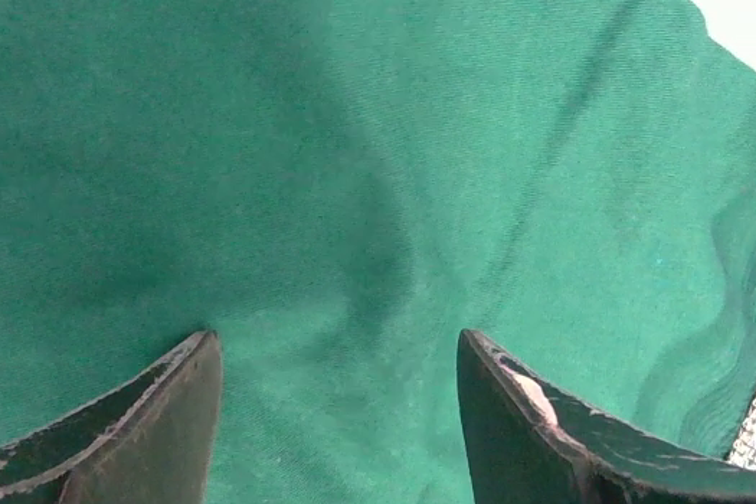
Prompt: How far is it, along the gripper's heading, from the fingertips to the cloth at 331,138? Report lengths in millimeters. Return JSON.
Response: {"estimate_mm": 38}

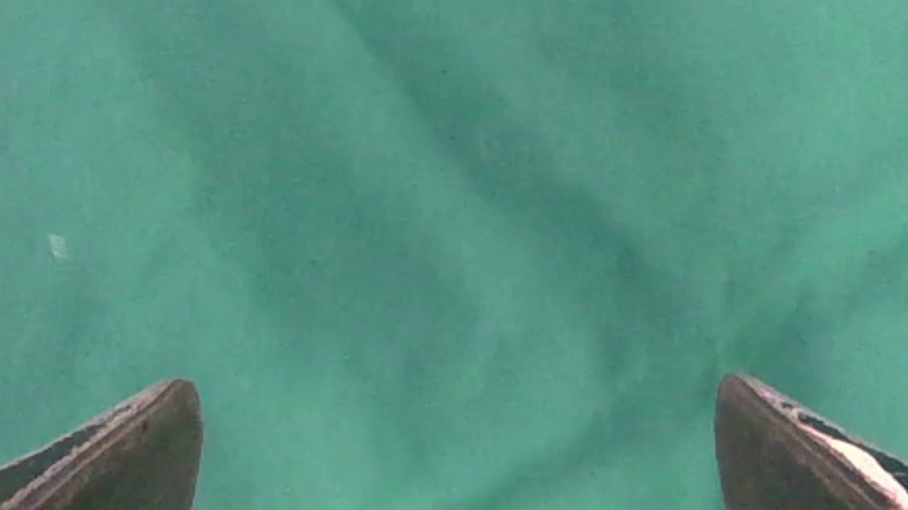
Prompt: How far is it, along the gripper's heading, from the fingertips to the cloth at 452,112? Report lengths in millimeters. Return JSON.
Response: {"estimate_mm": 109}

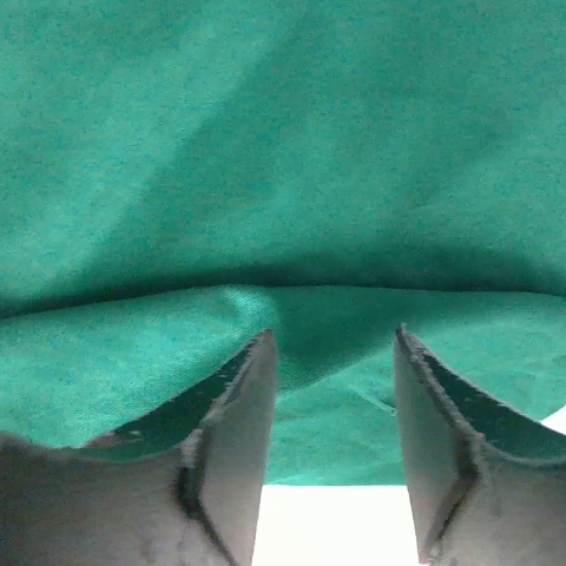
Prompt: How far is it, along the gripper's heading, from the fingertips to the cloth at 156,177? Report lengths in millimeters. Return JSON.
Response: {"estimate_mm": 37}

